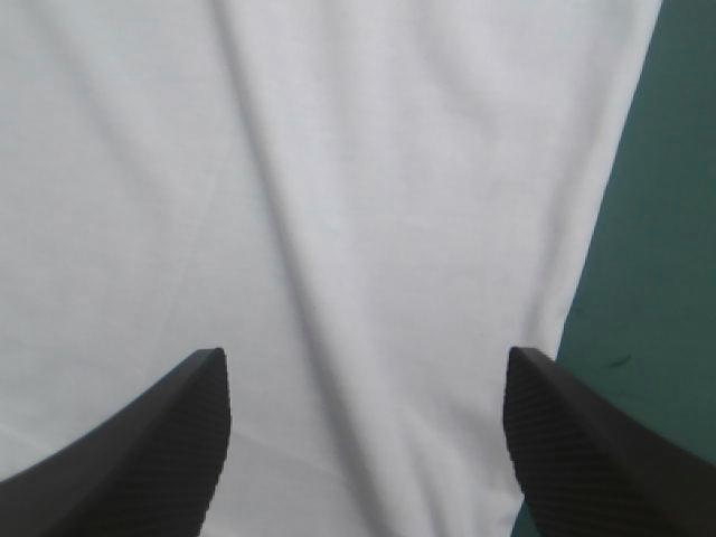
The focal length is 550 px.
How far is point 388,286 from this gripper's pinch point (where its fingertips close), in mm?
97

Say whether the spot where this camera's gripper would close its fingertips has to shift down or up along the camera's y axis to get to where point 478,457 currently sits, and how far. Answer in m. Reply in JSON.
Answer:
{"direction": "down", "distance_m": 0.047}

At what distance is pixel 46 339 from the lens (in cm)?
23.9

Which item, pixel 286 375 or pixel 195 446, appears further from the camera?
pixel 286 375

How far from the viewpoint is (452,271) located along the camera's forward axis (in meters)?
0.214

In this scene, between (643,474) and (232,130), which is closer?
(643,474)

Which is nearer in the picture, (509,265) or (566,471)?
(566,471)

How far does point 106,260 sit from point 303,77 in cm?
11.4

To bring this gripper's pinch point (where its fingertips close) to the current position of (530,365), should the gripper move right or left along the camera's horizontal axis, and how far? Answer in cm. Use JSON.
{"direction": "right", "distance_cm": 3.2}

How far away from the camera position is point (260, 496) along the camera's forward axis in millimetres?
218

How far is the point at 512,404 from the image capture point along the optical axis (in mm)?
116

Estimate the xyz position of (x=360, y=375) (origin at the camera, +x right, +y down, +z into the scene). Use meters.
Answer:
(0.002, 0.052, 0.215)

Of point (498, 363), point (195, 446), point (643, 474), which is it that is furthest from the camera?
point (498, 363)

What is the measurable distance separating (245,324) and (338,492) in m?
0.074

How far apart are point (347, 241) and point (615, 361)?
0.109 m

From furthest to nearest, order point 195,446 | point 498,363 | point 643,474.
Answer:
point 498,363, point 195,446, point 643,474

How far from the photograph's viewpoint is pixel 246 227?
23.0cm

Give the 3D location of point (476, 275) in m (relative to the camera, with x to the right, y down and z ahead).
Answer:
(0.046, 0.013, 0.213)

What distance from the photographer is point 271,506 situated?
217 millimetres

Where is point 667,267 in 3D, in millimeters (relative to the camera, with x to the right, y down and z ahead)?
(113, 9, 203)

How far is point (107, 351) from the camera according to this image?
23.4 cm

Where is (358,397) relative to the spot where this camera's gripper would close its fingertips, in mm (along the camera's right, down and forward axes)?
(-1, 28, 92)

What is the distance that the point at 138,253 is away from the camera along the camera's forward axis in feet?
0.774

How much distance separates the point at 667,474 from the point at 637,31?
0.624 ft

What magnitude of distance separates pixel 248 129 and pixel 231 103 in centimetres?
1.4

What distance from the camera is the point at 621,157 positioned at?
0.209 metres

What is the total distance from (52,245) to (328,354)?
0.131 metres
